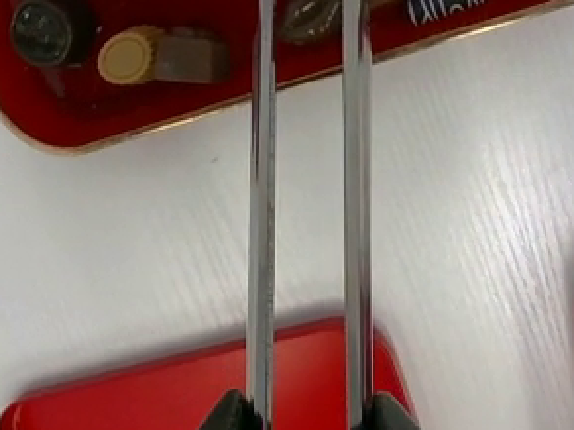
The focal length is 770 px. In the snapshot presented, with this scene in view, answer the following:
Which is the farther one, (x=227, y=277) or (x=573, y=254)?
(x=227, y=277)

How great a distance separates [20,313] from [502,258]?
0.204 m

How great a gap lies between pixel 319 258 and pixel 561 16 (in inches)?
4.81

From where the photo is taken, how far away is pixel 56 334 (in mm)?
336

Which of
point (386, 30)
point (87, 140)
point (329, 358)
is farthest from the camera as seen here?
point (329, 358)

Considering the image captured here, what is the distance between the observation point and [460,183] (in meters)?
0.286

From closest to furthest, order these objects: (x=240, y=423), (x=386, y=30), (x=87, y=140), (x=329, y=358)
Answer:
(x=240, y=423)
(x=386, y=30)
(x=87, y=140)
(x=329, y=358)

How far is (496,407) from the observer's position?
306 millimetres

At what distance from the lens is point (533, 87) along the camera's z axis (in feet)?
0.895

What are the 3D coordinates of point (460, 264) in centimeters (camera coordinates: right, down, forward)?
(6.7, 1.9, 29.4)

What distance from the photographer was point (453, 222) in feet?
0.953

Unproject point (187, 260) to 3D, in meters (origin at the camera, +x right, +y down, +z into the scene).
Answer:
(-0.040, 0.019, 0.315)

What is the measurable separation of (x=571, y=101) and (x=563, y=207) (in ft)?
0.125

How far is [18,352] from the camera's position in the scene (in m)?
0.342

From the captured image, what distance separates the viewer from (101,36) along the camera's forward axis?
0.974ft

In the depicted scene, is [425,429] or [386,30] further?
[425,429]

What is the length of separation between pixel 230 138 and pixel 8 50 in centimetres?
8.6

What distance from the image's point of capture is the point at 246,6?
0.283m

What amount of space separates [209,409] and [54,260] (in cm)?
9.1

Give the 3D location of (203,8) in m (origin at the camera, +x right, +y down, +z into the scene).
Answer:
(-0.029, -0.072, 0.287)

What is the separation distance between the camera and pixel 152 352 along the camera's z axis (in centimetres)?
33.0

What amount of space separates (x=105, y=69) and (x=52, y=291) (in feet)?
0.339

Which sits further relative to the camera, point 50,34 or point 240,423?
point 50,34
